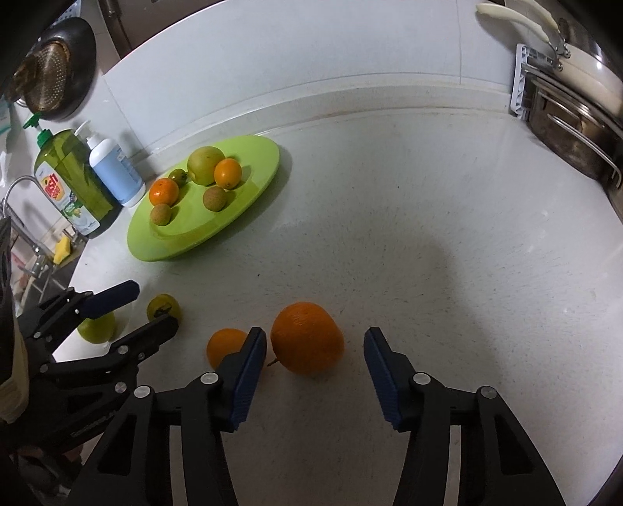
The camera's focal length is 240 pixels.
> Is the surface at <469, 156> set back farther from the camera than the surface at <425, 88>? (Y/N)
N.
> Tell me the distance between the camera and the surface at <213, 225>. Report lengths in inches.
8 inches.
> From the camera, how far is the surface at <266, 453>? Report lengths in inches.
4 inches.
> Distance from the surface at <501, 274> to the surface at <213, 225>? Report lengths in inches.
10 inches.
